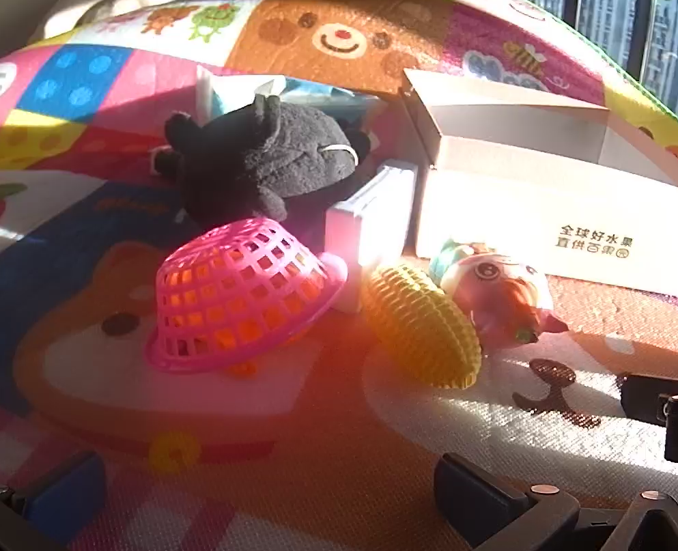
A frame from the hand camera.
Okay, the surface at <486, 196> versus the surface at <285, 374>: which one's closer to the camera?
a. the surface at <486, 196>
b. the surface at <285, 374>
b
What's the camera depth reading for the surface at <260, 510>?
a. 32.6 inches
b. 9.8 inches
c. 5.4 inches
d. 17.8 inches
c
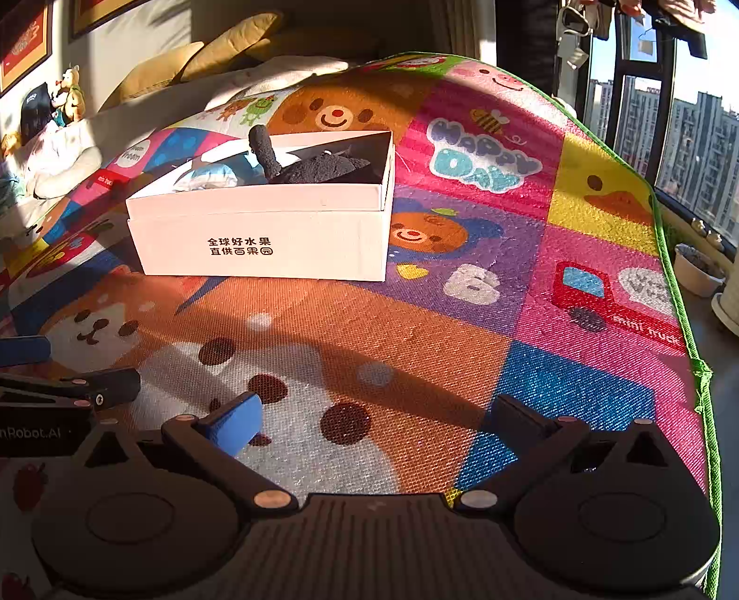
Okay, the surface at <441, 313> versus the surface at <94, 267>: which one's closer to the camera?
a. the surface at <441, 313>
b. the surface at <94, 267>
a
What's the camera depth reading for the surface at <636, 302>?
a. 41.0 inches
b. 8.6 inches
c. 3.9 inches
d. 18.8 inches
b
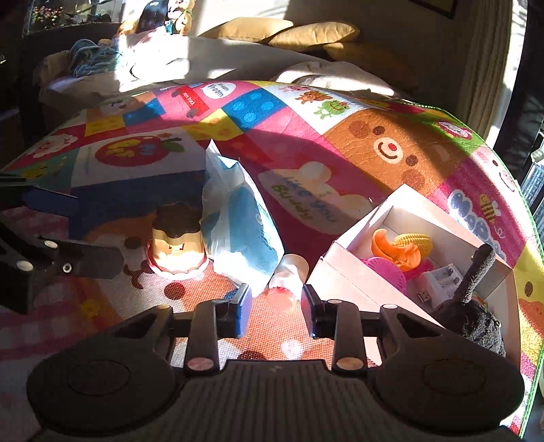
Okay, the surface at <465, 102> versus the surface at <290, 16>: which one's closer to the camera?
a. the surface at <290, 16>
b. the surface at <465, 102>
b
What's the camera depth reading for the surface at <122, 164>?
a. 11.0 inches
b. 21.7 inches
a
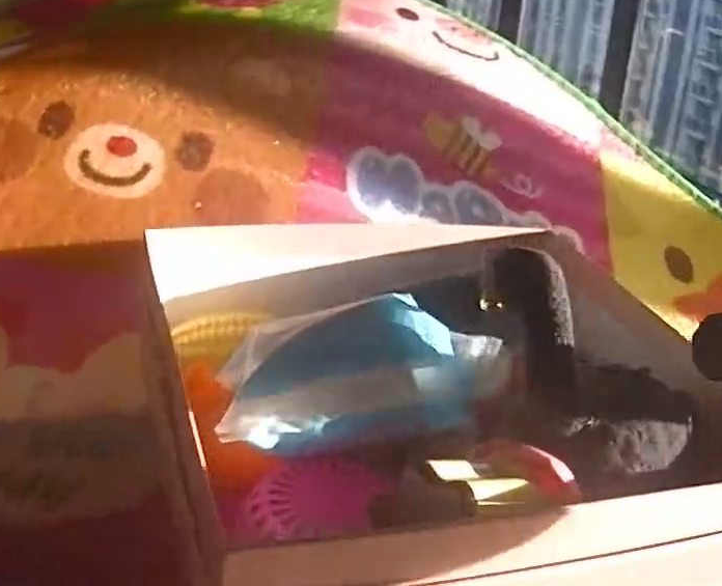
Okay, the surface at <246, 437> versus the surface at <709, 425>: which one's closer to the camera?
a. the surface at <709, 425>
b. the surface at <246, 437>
b
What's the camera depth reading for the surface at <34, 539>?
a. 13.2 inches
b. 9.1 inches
b
